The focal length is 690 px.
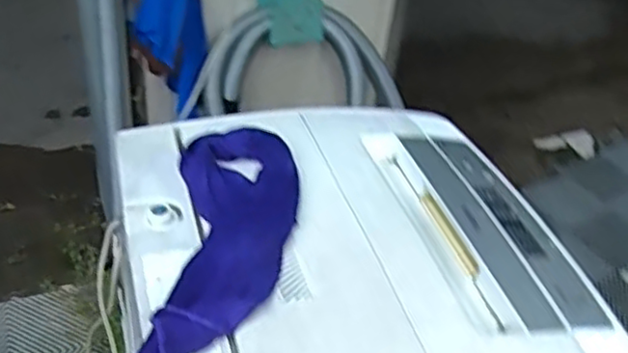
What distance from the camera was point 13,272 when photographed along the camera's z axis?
5.695 ft

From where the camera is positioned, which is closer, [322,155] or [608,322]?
[608,322]

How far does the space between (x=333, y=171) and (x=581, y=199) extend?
1.604m

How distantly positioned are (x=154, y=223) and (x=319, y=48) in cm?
64.5

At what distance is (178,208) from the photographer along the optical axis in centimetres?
75.7

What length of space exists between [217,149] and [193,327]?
0.868 feet

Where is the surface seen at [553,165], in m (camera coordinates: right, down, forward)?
(0.766, -0.034, 2.333)

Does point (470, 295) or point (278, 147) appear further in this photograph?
point (278, 147)

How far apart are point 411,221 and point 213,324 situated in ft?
0.941

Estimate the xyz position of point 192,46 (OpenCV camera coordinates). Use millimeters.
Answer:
(-216, -229, 1204)

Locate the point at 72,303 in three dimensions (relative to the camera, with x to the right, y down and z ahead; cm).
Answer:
(-60.7, 31.9, 167.0)

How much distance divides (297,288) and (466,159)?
371 mm

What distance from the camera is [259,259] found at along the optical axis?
0.678 m

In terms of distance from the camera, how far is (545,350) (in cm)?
67.8

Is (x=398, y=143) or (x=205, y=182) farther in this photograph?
(x=398, y=143)

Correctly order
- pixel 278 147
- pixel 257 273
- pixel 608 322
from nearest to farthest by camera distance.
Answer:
pixel 257 273 < pixel 608 322 < pixel 278 147

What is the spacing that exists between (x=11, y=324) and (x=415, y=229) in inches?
48.27

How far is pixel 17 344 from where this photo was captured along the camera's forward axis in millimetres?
1594

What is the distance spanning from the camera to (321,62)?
1294 mm

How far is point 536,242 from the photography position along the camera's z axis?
2.718 ft

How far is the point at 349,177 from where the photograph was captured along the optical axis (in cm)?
82.7

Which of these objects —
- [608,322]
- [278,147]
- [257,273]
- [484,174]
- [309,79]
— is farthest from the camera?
[309,79]

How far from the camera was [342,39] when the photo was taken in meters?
1.288
